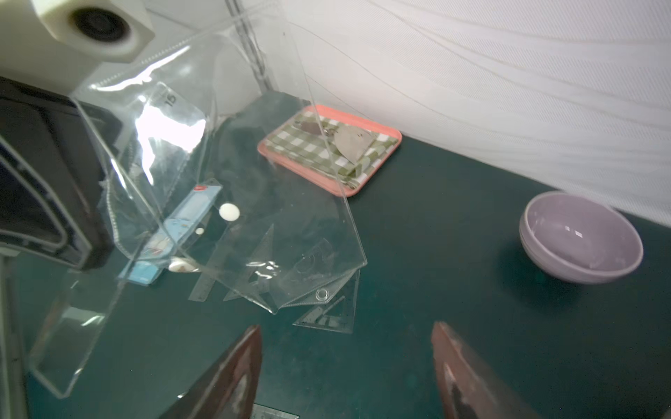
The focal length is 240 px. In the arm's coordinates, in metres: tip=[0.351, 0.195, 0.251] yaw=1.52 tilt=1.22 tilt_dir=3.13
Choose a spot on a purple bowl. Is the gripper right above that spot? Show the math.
Purple bowl: pixel (581, 242)
Spot straight below the gripper: (367, 405)
Offset right in the image ≈ 0.312 m
Offset up in the image ≈ 0.166 m
Image right, in the arm's axes = (cos(yaw), sin(yaw)) = (cos(1.52), sin(1.52)) = (0.051, 0.999)
Image up, in the arm's axes = (-sin(yaw), cos(yaw)) = (-0.999, 0.051)
Move = offset right · image right + offset up · image up = 0.312 · (0.051, 0.999) + 0.166 · (-0.999, 0.051) = (-0.150, 0.320) m
Target = tip + move = (0.351, 0.195) + (-0.150, 0.320) = (0.201, 0.515) m
Length of the move = √((-0.150)² + 0.320²) = 0.353 m
Lined up (within 0.02 m)? 0.353 ≥ 0.02, so no
